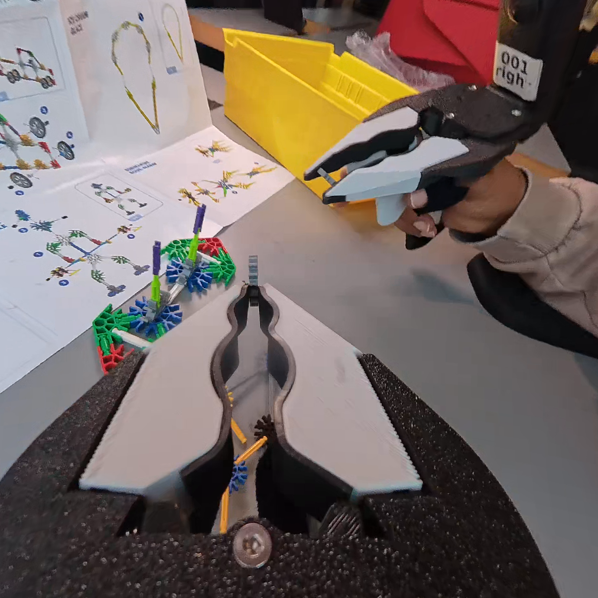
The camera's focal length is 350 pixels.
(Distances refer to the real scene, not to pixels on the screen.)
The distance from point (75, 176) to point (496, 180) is 14.9 in.
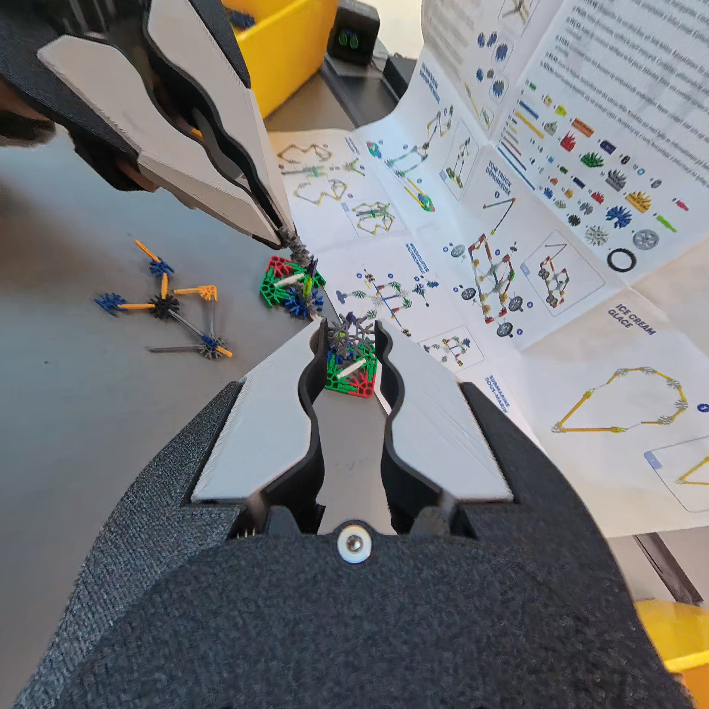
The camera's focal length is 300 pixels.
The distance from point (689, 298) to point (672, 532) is 10.5 in.
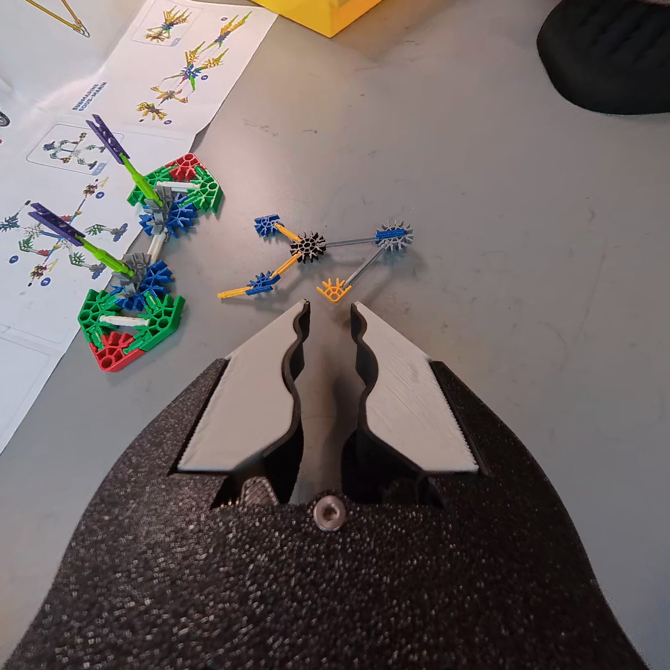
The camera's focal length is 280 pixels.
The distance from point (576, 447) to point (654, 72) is 9.9 in.
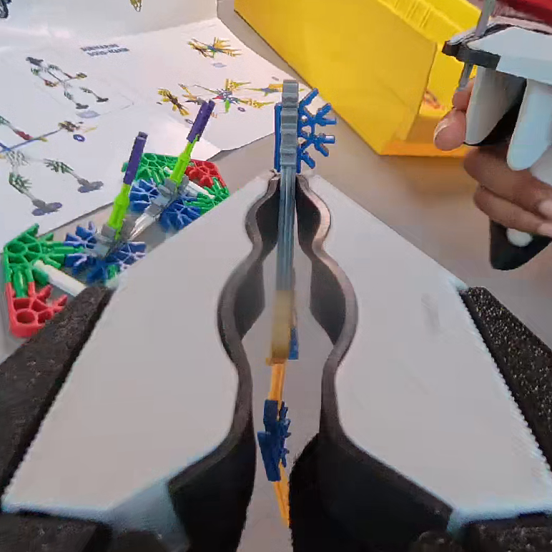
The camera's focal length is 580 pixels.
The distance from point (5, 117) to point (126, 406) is 11.5 in.
